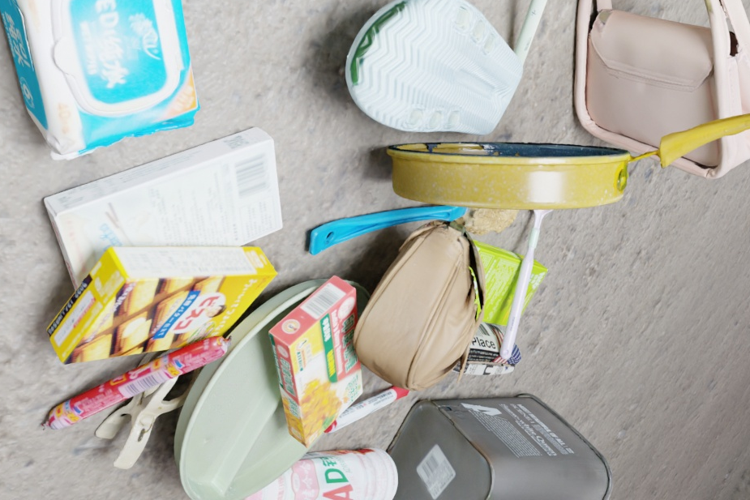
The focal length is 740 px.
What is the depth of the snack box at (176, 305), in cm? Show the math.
Opposite edges: (58, 312), (271, 280)
True size across the line of sight: about 15.3 cm
Size in the image = sqrt((271 - 58)^2 + (312 - 280)^2) = 215 px
Distance from the camera = focal length * true size / size in the image = 740 * 15.3 / 215 = 52.7 cm
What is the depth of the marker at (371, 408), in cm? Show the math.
Opposite edges: (325, 430), (406, 389)
True size across the line of sight: about 9.6 cm
Size in the image = sqrt((406 - 325)^2 + (430 - 389)^2) = 91 px
Distance from the camera = focal length * true size / size in the image = 740 * 9.6 / 91 = 78.1 cm
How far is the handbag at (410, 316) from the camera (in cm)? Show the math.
Opposite edges: (465, 231), (383, 380)
True size across the line of sight: about 15.8 cm
Size in the image = sqrt((465 - 383)^2 + (380 - 231)^2) = 170 px
Distance from the camera = focal length * true size / size in the image = 740 * 15.8 / 170 = 68.8 cm
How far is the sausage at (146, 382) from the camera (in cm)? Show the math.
Opposite edges: (43, 424), (230, 339)
True size across the line of sight: about 15.4 cm
Size in the image = sqrt((230 - 43)^2 + (424 - 339)^2) = 205 px
Distance from the camera = focal length * true size / size in the image = 740 * 15.4 / 205 = 55.6 cm
